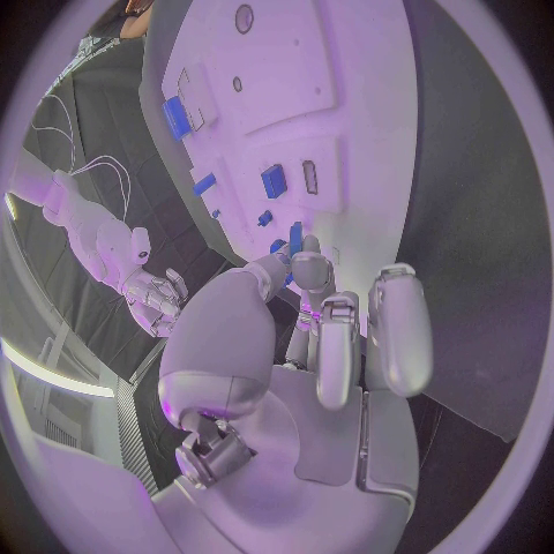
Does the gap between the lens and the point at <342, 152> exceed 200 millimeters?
nope

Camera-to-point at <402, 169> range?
approx. 73 millimeters

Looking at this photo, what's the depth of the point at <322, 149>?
approx. 97 millimeters

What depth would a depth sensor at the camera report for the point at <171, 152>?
approx. 346 millimeters

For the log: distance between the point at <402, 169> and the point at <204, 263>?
approx. 1376 millimeters

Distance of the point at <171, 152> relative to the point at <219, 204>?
approx. 298 millimeters

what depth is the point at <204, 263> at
approx. 1246 millimeters

